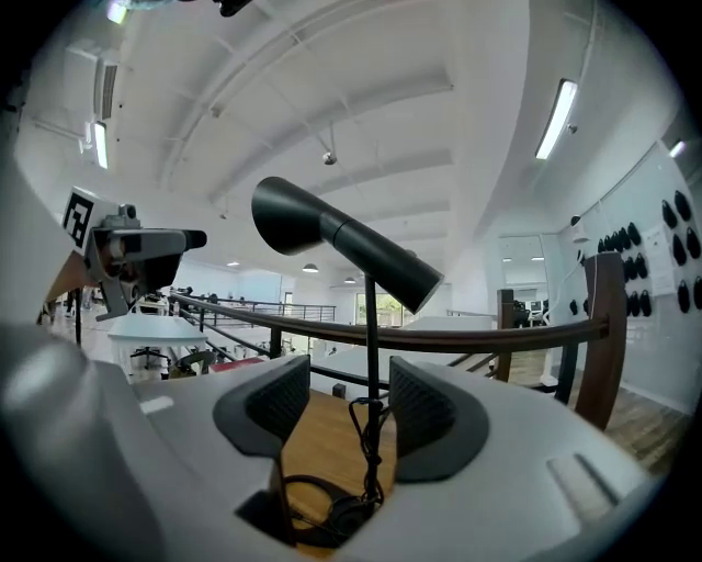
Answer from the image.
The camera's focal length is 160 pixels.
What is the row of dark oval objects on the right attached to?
The white wall.
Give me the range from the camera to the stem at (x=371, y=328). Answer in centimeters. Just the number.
18
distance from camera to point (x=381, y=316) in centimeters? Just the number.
668
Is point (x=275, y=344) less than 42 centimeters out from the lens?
No
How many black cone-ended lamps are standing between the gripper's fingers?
There is one black lamp.
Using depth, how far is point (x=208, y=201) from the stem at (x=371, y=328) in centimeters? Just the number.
608
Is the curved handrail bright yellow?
No, it's brown.
